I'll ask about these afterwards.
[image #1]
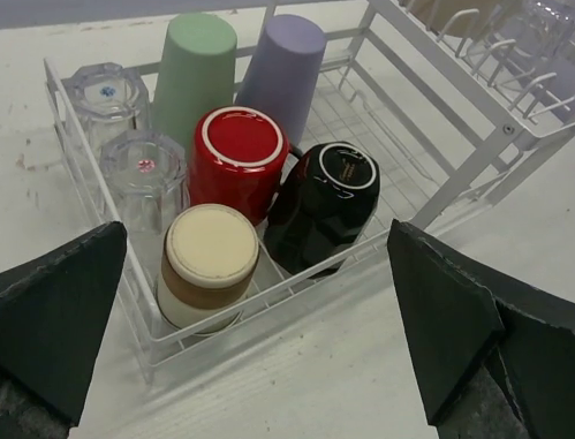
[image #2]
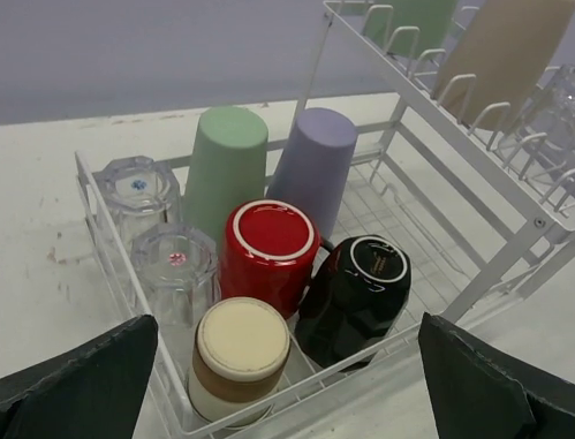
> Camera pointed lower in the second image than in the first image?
no
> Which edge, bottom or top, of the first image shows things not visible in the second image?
bottom
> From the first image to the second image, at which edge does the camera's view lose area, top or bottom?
bottom
